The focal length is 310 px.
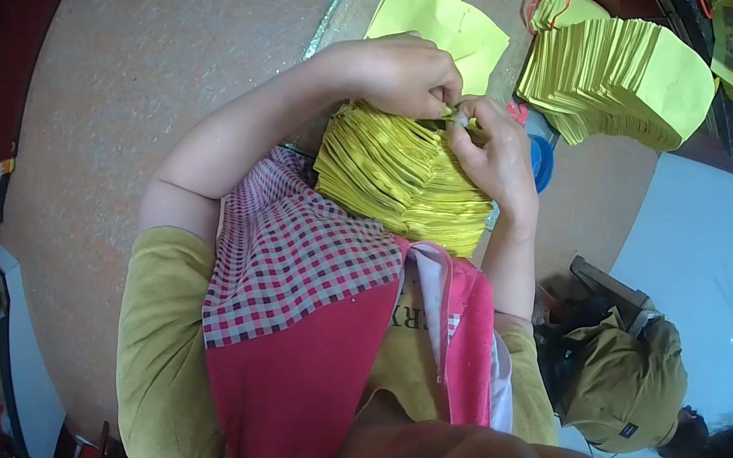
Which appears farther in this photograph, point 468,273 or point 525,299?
point 525,299

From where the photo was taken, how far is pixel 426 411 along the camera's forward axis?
0.192 metres

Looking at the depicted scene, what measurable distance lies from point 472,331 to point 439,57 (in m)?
0.233

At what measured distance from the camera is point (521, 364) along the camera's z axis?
258 mm

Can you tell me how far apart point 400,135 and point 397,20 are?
180 millimetres

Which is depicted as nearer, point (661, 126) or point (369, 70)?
point (369, 70)

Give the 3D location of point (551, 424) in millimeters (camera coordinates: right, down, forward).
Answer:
(159, 182, 195)

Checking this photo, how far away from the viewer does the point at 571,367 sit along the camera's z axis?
0.742m

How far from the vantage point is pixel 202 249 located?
0.219 m

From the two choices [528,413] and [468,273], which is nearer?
[528,413]

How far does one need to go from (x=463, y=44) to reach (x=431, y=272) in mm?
272

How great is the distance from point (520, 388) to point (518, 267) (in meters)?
0.151

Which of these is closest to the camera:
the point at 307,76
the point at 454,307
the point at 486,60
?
the point at 307,76

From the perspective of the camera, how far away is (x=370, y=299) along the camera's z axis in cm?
21.1

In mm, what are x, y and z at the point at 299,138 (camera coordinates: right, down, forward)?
(-93, -122, 396)

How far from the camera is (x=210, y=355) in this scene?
15.7 cm

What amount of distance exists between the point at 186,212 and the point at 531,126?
0.549 metres

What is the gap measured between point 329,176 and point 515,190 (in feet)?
0.618

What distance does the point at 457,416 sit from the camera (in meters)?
0.189

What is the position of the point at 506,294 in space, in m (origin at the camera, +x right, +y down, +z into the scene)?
(0.172, 0.084, 0.346)

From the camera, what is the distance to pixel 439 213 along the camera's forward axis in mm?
319

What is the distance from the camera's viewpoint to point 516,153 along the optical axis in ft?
0.866

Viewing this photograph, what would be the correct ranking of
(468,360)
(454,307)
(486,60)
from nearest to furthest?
1. (468,360)
2. (454,307)
3. (486,60)
